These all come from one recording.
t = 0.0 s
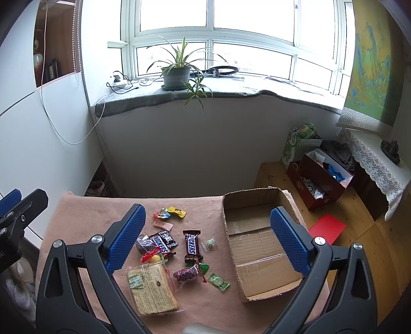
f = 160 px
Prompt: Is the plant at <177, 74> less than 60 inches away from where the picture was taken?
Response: Yes

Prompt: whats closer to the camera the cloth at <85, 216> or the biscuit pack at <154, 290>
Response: The biscuit pack

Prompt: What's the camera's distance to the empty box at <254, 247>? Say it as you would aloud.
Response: Thirteen inches

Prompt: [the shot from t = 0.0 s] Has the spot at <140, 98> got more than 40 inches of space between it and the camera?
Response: No

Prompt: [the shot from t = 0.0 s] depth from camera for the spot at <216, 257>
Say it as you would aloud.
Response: Twelve inches

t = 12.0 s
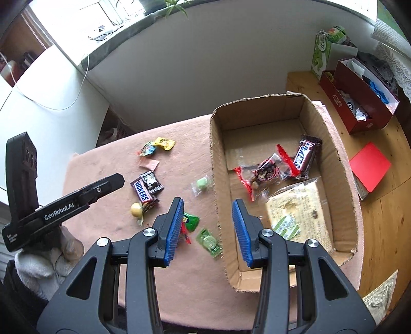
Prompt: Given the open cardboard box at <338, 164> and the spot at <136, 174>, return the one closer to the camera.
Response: The open cardboard box at <338, 164>

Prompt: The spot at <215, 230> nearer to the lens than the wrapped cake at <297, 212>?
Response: No

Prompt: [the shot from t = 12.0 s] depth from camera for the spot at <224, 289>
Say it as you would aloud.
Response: Seven inches

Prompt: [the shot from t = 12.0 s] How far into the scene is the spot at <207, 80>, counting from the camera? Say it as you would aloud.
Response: Twenty-eight inches

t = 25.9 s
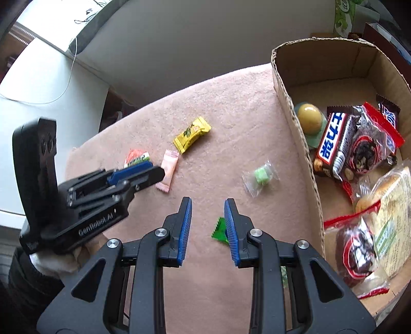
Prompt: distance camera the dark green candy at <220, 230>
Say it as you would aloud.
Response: Six inches

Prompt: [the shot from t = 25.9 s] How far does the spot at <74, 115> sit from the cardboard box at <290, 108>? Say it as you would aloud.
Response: Twenty-seven inches

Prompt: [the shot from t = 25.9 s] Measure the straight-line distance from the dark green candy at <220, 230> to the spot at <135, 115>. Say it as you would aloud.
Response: Nine inches

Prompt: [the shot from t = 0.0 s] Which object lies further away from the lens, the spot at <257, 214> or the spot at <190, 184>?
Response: The spot at <190, 184>

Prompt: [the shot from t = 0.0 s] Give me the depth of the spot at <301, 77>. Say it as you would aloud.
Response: Fifty-three inches

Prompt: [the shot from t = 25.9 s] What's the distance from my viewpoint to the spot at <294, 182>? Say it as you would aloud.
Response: Five inches

